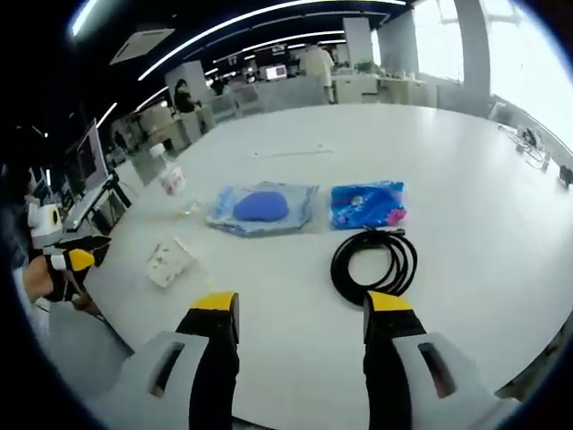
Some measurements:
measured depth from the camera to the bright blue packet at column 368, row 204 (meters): 0.299
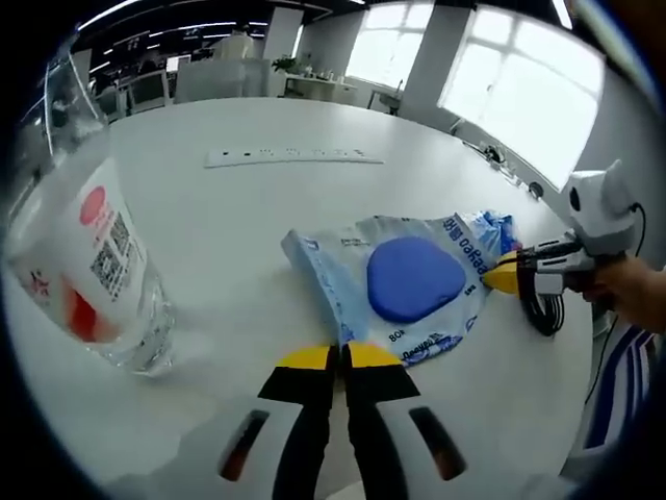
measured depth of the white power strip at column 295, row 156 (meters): 0.300
